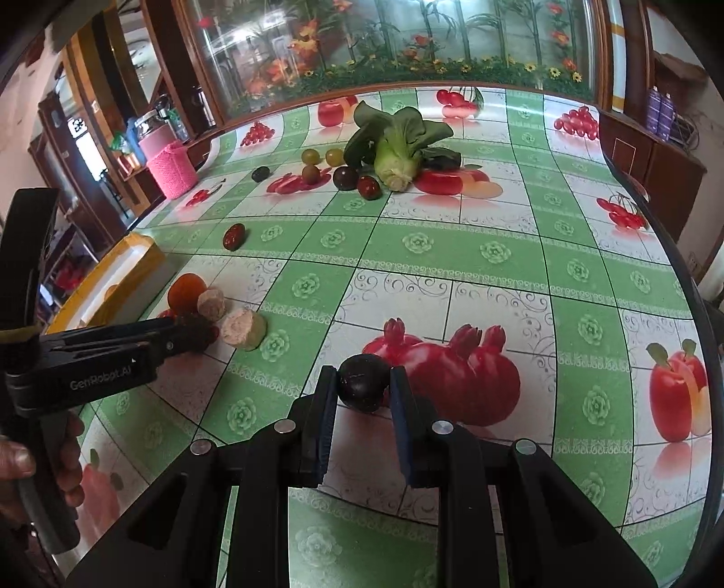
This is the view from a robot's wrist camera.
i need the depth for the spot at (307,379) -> 14.8 cm
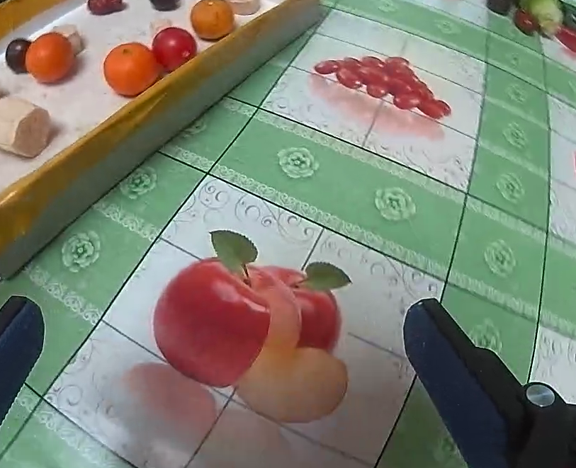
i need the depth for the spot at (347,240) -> 21.4 cm
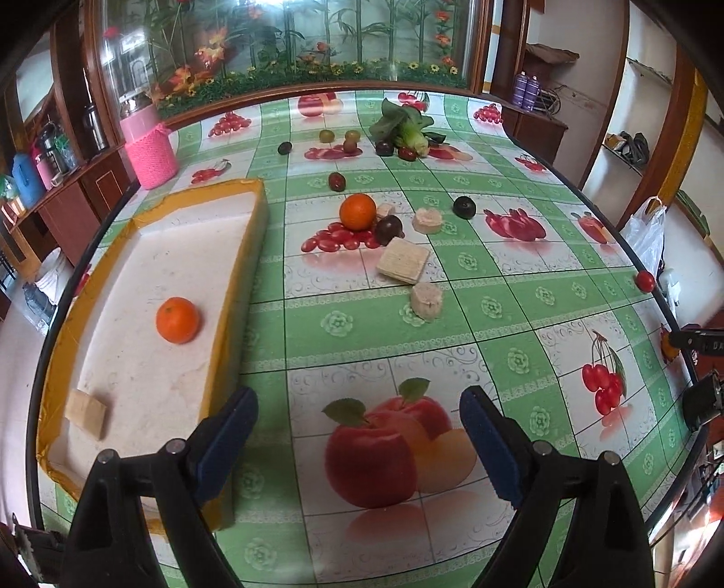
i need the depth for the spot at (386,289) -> 21.7 cm
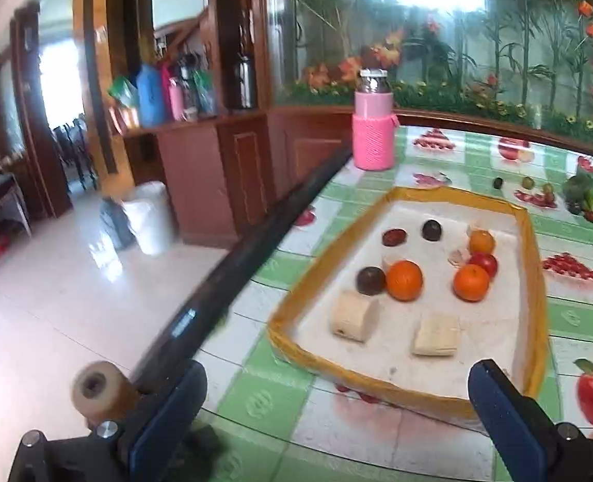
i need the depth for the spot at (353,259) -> 32.8 cm
